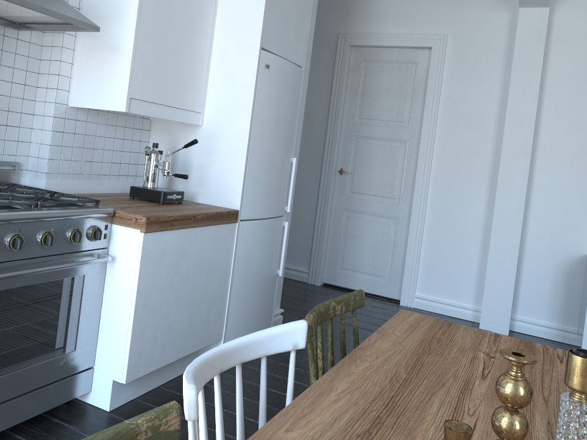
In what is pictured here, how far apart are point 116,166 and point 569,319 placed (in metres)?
3.66

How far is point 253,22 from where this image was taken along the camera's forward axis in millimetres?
2953

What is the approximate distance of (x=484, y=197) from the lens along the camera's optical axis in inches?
182

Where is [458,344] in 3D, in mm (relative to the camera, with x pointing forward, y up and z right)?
(1691, -374, 502)

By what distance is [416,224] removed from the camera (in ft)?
16.0

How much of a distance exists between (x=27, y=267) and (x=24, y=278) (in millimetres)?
41

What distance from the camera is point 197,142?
2.85m

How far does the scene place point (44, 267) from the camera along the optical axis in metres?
2.08

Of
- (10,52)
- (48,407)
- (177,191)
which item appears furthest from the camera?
(177,191)

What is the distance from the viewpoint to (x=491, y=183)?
459cm

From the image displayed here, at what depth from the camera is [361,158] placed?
202 inches

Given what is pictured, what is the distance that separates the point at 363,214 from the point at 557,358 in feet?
11.5

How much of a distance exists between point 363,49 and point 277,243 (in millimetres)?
2467

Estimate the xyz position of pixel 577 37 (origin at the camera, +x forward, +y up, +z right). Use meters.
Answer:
(4.23, 1.48, 2.32)

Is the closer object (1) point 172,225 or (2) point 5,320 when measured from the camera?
(2) point 5,320

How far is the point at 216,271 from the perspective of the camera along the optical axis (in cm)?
295

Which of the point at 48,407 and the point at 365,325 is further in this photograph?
the point at 365,325

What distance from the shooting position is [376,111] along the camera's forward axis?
16.5 feet

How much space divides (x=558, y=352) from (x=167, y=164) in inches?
80.7

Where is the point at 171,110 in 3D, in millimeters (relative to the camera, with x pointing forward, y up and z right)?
(2860, 591, -660)

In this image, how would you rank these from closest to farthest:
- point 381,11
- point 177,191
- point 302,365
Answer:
point 177,191
point 302,365
point 381,11

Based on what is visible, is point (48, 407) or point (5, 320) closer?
point (5, 320)

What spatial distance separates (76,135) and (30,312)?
1.04m
